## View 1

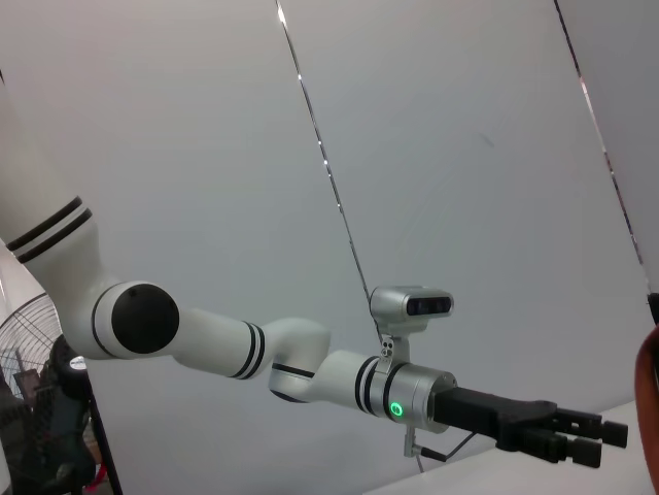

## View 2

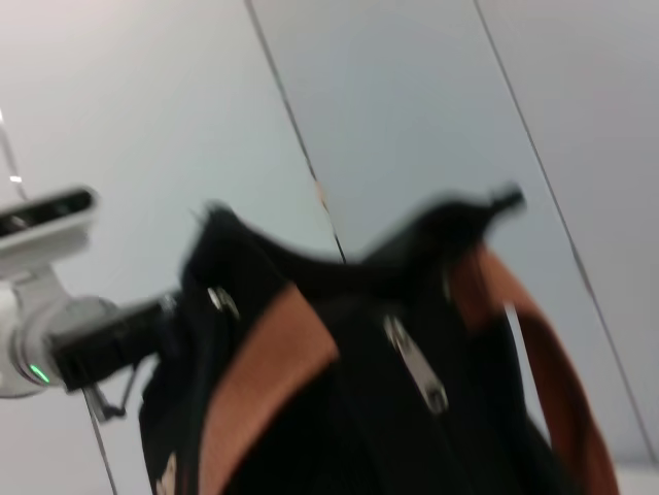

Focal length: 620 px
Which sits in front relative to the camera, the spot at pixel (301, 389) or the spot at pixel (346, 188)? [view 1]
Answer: The spot at pixel (301, 389).
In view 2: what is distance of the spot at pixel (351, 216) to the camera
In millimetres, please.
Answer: 976 millimeters.
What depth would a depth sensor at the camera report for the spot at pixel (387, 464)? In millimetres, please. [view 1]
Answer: 916 millimeters.
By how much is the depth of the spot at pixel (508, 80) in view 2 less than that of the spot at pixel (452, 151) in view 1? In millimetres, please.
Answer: 283 millimeters.
